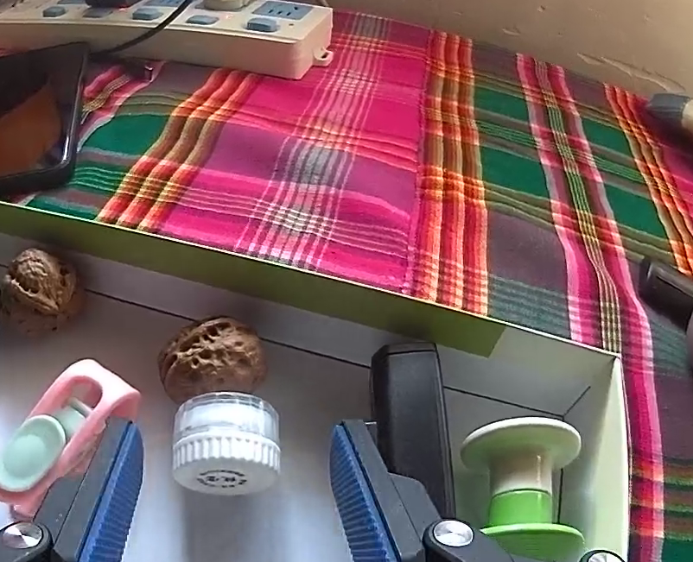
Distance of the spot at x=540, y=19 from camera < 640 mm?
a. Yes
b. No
a
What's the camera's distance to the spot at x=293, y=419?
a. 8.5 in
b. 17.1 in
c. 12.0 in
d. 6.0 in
d
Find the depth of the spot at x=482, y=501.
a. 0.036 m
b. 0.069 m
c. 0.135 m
c
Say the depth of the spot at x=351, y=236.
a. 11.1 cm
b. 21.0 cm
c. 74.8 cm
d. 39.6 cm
b
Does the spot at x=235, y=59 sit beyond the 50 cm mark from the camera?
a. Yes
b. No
b
